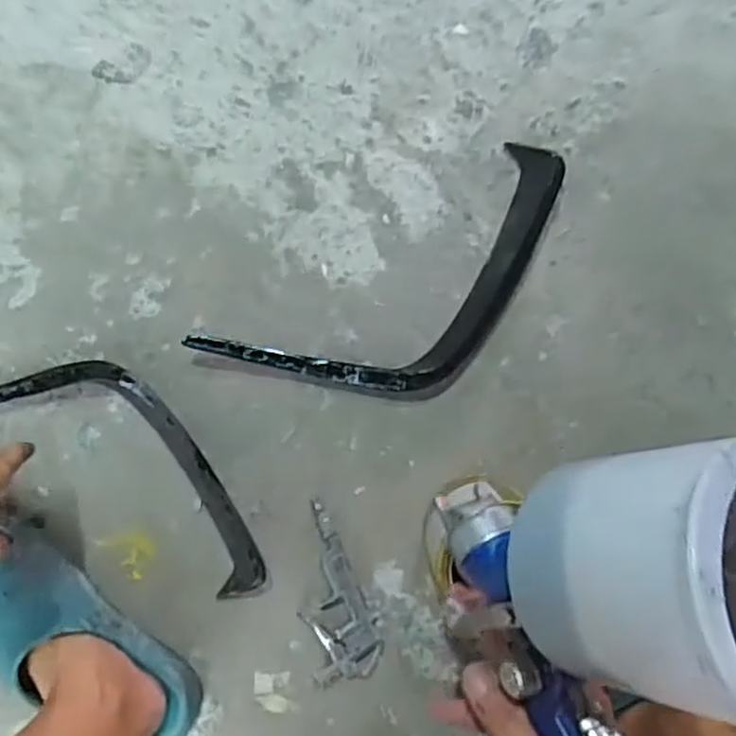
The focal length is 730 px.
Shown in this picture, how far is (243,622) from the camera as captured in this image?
2.199ft

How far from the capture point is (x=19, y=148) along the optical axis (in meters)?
0.655

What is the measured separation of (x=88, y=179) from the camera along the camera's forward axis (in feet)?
2.163

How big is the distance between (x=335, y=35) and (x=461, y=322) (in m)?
0.289

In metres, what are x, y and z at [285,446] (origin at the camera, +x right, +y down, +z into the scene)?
(-0.076, 0.072, 0.669)

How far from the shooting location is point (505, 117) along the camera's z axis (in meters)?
0.671

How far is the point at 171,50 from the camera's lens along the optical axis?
66.3 centimetres

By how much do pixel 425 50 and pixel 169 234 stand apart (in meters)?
0.292

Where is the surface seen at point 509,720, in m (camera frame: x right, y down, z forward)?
(0.069, 0.172, 0.354)

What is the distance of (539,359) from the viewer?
67.1 centimetres

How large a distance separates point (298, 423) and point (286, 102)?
29.5 cm

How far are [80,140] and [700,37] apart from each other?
579 millimetres

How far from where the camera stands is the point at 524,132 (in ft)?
2.202

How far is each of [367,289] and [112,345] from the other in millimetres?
241

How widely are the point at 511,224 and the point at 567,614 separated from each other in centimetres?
46.3

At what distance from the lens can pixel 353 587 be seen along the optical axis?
659 millimetres

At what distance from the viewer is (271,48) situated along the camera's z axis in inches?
26.09

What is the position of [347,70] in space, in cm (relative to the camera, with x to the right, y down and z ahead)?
(-1.9, -27.5, 67.0)
